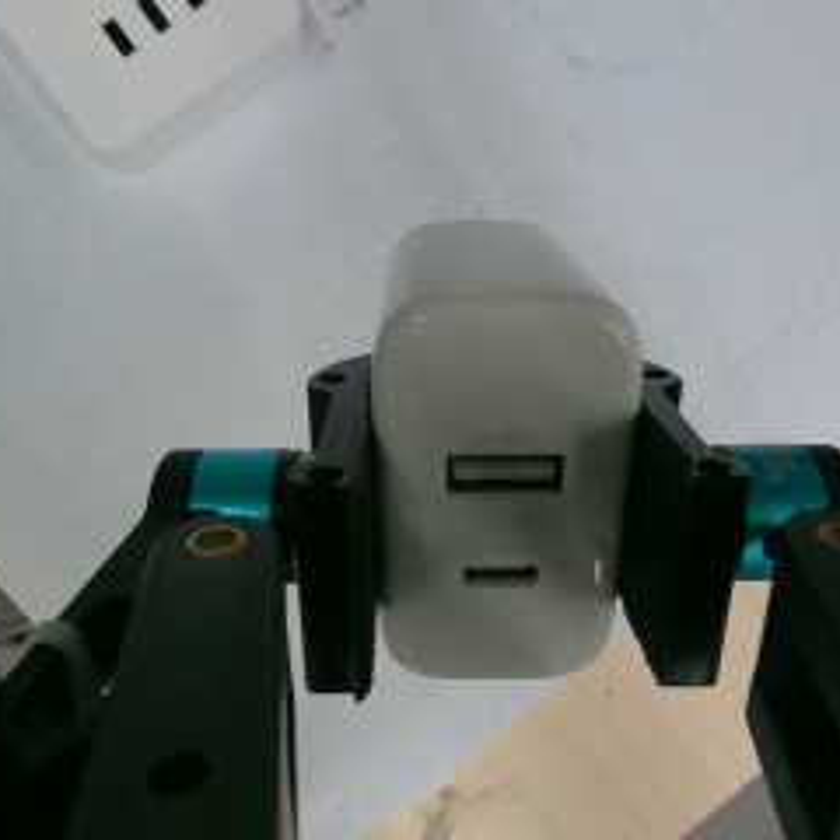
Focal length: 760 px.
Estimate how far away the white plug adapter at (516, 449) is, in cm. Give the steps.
Physical size ≈ 3.1 cm
Edge pixels: (379, 449), (628, 449)
Apparent size = 628 - 379 = 249 px
Distance = focal length · physical size / apparent size = 760 · 3.1 / 249 = 9.5 cm
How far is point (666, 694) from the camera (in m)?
0.363
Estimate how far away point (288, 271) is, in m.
0.295
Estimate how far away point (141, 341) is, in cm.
28.9
